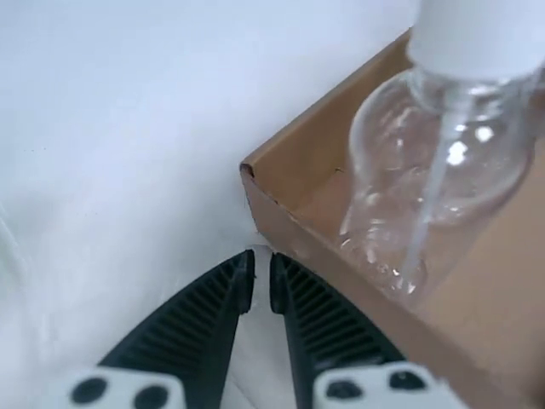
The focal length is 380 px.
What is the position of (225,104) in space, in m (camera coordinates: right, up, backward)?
(-0.032, 0.057, -0.220)

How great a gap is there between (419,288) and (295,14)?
192 mm

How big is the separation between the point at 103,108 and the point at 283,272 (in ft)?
0.531

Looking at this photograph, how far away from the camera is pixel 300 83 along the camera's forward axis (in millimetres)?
229

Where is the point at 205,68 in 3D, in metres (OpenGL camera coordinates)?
(-0.046, 0.083, -0.234)

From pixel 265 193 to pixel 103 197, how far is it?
3.93 inches

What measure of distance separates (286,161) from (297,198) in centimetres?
2.7

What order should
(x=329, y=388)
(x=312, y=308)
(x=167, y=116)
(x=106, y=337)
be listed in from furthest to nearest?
(x=167, y=116)
(x=106, y=337)
(x=312, y=308)
(x=329, y=388)

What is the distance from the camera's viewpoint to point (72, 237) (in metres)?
0.182

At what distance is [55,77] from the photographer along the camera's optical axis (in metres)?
0.233

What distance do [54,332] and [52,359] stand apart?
0.035 ft

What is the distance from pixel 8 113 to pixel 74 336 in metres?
0.142

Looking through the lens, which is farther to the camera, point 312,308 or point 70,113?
point 70,113

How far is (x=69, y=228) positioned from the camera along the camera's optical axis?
184 millimetres

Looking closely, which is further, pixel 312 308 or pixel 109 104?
pixel 109 104

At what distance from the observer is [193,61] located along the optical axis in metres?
0.236

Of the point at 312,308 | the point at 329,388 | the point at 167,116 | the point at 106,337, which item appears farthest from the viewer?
the point at 167,116

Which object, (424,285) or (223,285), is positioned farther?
(424,285)

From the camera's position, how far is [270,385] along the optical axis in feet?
0.504

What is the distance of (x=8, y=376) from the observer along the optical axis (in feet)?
0.490

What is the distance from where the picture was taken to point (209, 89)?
22.6 cm

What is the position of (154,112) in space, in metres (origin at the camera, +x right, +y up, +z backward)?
(-0.072, 0.052, -0.218)

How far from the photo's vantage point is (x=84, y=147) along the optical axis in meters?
0.207
